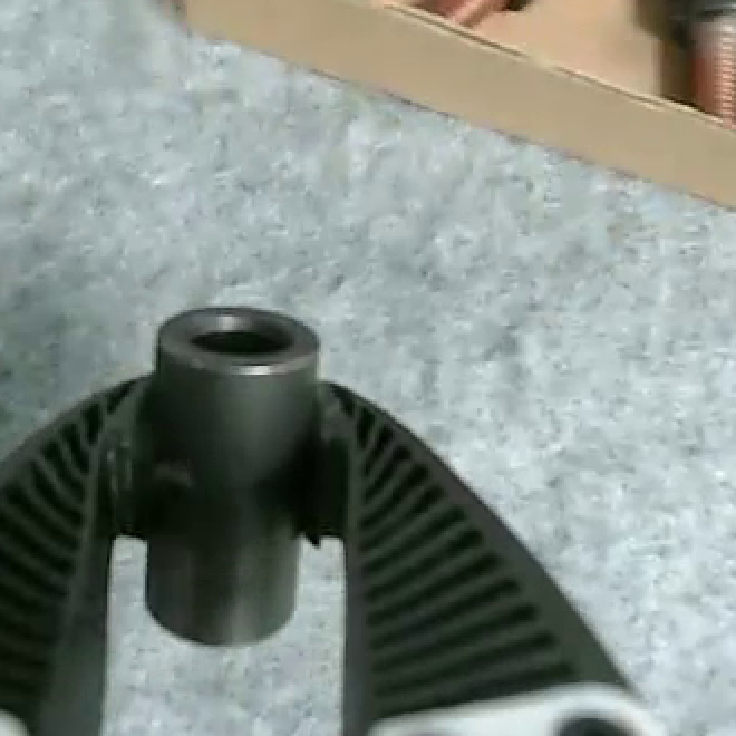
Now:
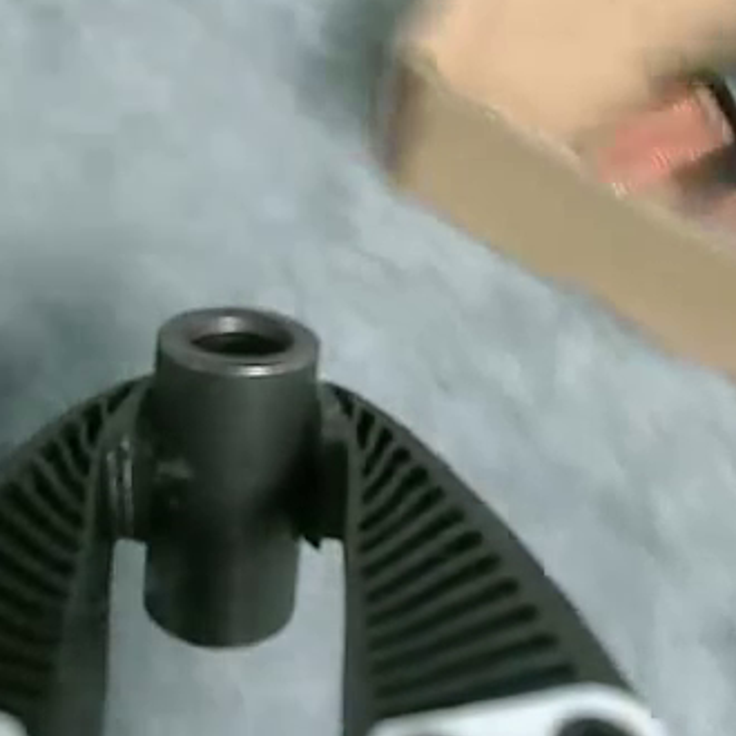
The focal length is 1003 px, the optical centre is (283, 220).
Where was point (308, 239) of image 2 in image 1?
[115, 87]
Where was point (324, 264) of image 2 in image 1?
[132, 106]
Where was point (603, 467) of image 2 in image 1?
[394, 230]
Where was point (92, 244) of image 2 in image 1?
out of view
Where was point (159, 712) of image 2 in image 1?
hidden
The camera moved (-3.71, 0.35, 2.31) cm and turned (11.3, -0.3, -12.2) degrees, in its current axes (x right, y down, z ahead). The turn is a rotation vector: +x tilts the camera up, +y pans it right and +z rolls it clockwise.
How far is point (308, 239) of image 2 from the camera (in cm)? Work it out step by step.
In image 1: (115, 87)
Lens distortion: small
With the camera's turn undone = (115, 87) rotated by (-11.3, 0.3, 12.2) degrees = (133, 253)
Shift in x = 133 − 308 = -175 px
Pixels from centre = 133 − 283 = -150 px
Depth = (focal length × move right − pixels from centre × move ahead) ÷ shift = (1003 × (-3.71) − (-150) × 2.31) ÷ (-175) = (-3721.13 − (-346.5)) ÷ (-175) = -3374.63 ÷ (-175) = 19.3 cm
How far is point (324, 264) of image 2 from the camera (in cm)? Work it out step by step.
In image 1: (132, 106)
Lens distortion: small
With the camera's turn undone = (132, 106) rotated by (-11.3, 0.3, 12.2) degrees = (145, 274)
Shift in x = 145 − 324 = -179 px
Pixels from centre = 145 − 283 = -138 px
Depth = (focal length × move right − pixels from centre × move ahead) ÷ shift = (1003 × (-3.71) − (-138) × 2.31) ÷ (-179) = (-3721.13 − (-318.78)) ÷ (-179) = -3402.35 ÷ (-179) = 19.0 cm
